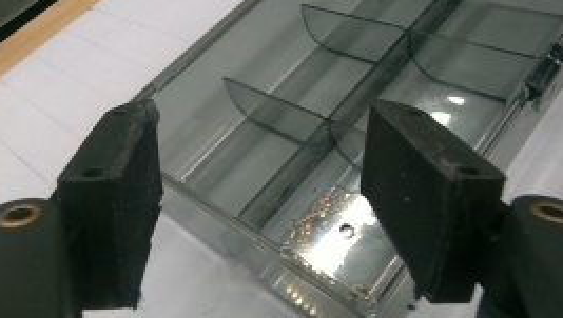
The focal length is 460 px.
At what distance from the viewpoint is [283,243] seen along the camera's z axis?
173mm

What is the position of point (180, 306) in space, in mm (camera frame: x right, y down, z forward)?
(-39, 56, 170)

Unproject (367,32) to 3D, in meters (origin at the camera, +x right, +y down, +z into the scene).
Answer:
(0.039, -0.059, 0.217)

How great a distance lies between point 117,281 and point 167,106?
0.122m

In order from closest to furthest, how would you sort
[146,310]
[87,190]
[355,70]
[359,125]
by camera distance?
1. [87,190]
2. [146,310]
3. [359,125]
4. [355,70]

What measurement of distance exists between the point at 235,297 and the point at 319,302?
4.9 centimetres

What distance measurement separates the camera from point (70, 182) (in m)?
0.073

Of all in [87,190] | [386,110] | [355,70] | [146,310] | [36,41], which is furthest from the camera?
[36,41]

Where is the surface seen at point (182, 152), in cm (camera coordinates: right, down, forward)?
(-4.6, -0.3, 20.8)

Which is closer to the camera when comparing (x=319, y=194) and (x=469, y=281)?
(x=469, y=281)

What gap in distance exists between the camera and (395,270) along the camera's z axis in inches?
4.51

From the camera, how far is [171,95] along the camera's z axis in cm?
19.0

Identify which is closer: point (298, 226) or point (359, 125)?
point (298, 226)

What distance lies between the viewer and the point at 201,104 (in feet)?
0.672

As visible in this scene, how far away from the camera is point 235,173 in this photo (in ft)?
0.673

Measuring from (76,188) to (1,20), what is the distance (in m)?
1.659

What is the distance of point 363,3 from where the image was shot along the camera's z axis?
26.5 centimetres

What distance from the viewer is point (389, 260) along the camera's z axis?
165 millimetres

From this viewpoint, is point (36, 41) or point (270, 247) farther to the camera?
point (36, 41)

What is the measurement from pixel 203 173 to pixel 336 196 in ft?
0.209

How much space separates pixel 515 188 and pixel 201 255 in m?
0.121

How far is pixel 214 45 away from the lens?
198 mm

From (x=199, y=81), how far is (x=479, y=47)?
13.0 centimetres
